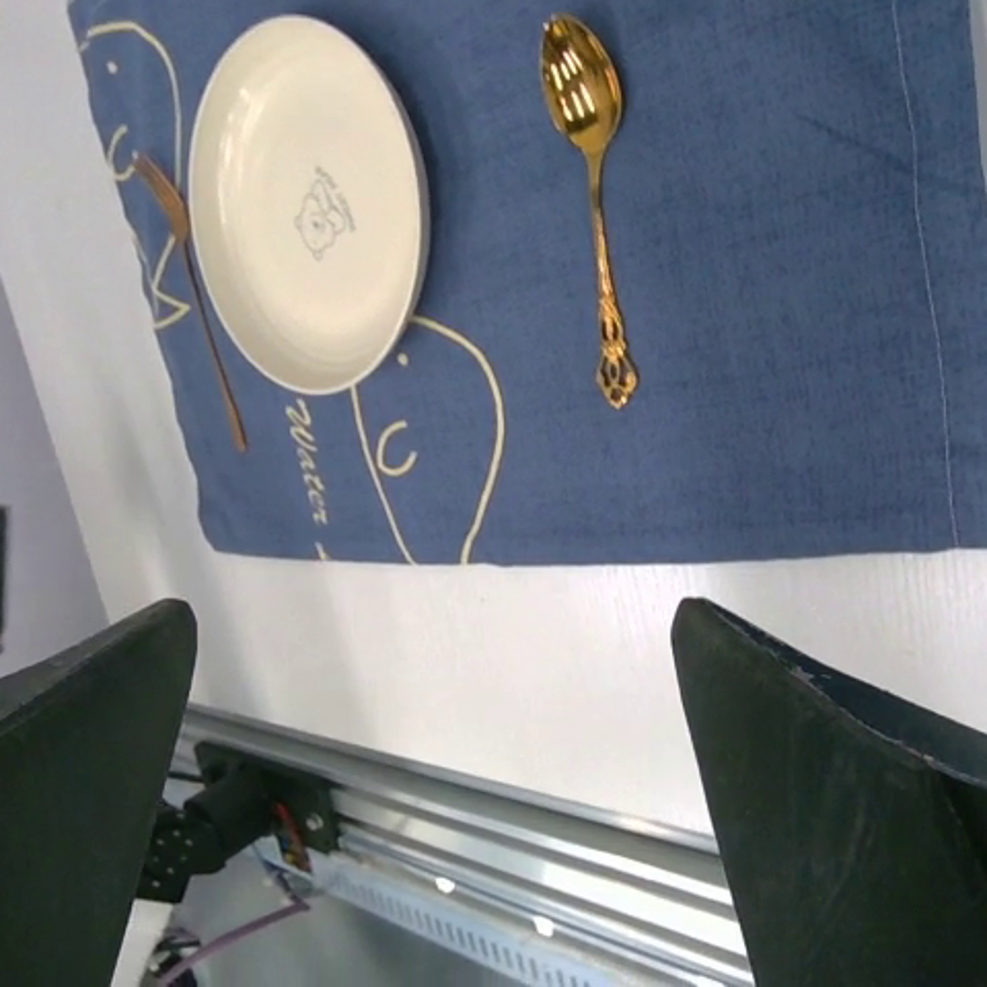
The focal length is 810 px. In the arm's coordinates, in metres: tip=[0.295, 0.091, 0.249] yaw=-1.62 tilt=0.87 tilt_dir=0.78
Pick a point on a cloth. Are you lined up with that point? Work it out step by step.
Cloth: at (796, 196)
Where the gripper would land if lowered vertically: (823, 411)
Offset right in the picture ~ -0.020 m
Offset up in the picture ~ 0.080 m
Picture right, in the arm's axes = (cos(yaw), sin(yaw)) = (cos(-1.62), sin(-1.62)) = (-0.049, -0.999)
Picture up, in the arm's axes = (-sin(yaw), cos(yaw)) = (0.999, -0.049)
Move = offset right * picture right + offset up * picture up = -0.020 * (-0.049, -0.999) + 0.080 * (0.999, -0.049) = (0.081, 0.016) m
Goal = tip + move = (0.295, 0.091) + (0.081, 0.016) = (0.376, 0.107) m
Length of the move = sqrt(0.081**2 + 0.016**2) = 0.083 m
Lined up (within 0.02 m)? 0.083 >= 0.02, so no
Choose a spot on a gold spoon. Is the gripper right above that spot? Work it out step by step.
Gold spoon: at (582, 87)
Where the gripper would land if lowered vertically: (823, 411)
Offset right in the picture ~ -0.106 m
Offset up in the picture ~ 0.123 m
Picture right, in the arm's axes = (cos(yaw), sin(yaw)) = (cos(-1.62), sin(-1.62)) = (-0.049, -0.999)
Picture up, in the arm's axes = (-sin(yaw), cos(yaw)) = (0.999, -0.049)
Move = offset right * picture right + offset up * picture up = -0.106 * (-0.049, -0.999) + 0.123 * (0.999, -0.049) = (0.128, 0.100) m
Goal = tip + move = (0.295, 0.091) + (0.128, 0.100) = (0.423, 0.191) m
Length of the move = sqrt(0.128**2 + 0.100**2) = 0.162 m
Lined up (within 0.02 m)? 0.162 >= 0.02, so no
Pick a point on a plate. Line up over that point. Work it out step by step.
Plate: at (309, 200)
Where the gripper would land if lowered vertically: (823, 411)
Offset right in the picture ~ -0.297 m
Offset up in the picture ~ 0.081 m
Picture right, in the arm's axes = (cos(yaw), sin(yaw)) = (cos(-1.62), sin(-1.62)) = (-0.049, -0.999)
Picture up, in the arm's axes = (-sin(yaw), cos(yaw)) = (0.999, -0.049)
Move = offset right * picture right + offset up * picture up = -0.297 * (-0.049, -0.999) + 0.081 * (0.999, -0.049) = (0.095, 0.293) m
Goal = tip + move = (0.295, 0.091) + (0.095, 0.293) = (0.390, 0.384) m
Length of the move = sqrt(0.095**2 + 0.293**2) = 0.308 m
Lined up before moving (within 0.02 m)? 0.308 >= 0.02, so no
